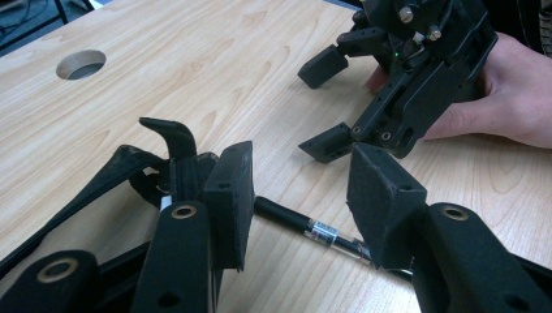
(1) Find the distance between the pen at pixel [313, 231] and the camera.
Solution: 178 millimetres.
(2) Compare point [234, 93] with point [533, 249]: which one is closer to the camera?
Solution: Point [533, 249].
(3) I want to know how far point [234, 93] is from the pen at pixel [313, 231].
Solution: 151 millimetres.
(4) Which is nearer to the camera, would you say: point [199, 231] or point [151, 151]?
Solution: Point [199, 231].
